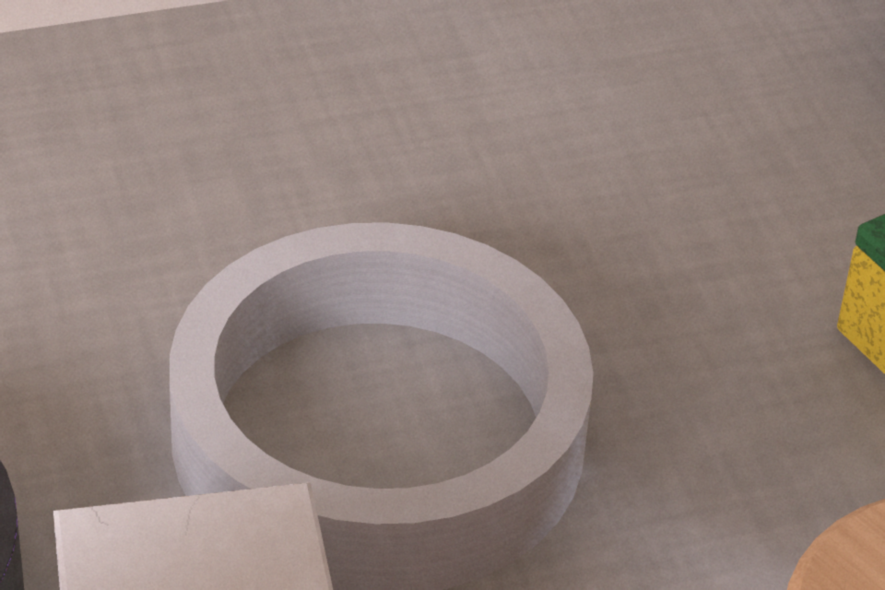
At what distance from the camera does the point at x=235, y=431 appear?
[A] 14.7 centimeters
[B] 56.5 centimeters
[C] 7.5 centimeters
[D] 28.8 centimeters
B
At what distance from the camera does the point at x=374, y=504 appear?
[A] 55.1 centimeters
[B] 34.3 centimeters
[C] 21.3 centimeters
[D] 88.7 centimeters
A
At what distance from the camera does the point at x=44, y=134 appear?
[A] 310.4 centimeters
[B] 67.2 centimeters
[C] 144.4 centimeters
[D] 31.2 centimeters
B
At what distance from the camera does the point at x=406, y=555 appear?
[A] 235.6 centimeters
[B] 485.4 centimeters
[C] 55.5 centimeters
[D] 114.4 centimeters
C
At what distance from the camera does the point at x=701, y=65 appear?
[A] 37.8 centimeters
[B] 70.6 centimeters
B
